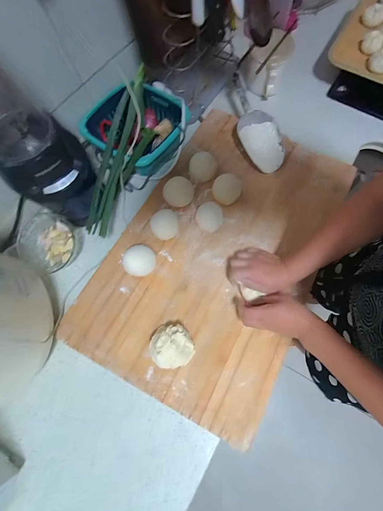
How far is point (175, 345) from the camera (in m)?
0.397
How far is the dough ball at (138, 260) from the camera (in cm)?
47.4
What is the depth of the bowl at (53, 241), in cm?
48.9
